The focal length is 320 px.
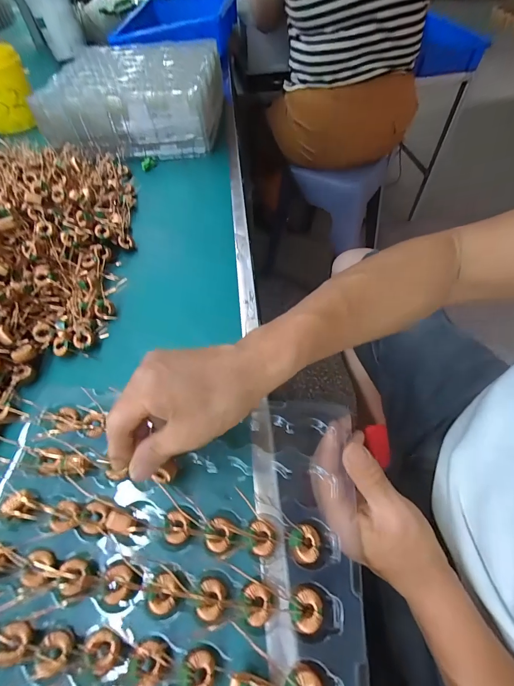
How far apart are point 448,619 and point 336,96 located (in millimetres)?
1030

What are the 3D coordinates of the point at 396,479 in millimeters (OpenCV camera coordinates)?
(172, 170, 395)

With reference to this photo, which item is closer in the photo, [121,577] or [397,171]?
[121,577]

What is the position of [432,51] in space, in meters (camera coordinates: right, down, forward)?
(0.555, -0.921, 1.008)

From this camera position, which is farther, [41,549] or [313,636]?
[41,549]

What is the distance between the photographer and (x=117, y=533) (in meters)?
0.235

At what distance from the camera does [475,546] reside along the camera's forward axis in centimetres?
27.5

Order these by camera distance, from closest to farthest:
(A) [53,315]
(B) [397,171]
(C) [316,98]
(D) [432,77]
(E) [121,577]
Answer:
(E) [121,577], (A) [53,315], (C) [316,98], (D) [432,77], (B) [397,171]

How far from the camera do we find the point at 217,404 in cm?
21.4

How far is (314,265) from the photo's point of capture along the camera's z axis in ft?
4.242

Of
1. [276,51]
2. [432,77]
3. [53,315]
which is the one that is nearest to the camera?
[53,315]

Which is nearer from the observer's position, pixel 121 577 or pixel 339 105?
pixel 121 577

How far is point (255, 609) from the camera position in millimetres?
205

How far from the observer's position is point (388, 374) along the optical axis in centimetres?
51.0

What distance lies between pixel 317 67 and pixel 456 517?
968 millimetres

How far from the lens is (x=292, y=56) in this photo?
0.822 m

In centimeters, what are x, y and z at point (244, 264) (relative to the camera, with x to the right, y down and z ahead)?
(-1.6, -10.0, 40.8)

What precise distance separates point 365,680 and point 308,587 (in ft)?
0.172

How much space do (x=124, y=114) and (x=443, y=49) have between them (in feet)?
3.657

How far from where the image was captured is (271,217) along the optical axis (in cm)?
140.2

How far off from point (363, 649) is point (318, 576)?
0.043 m

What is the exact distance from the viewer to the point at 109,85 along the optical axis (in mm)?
542
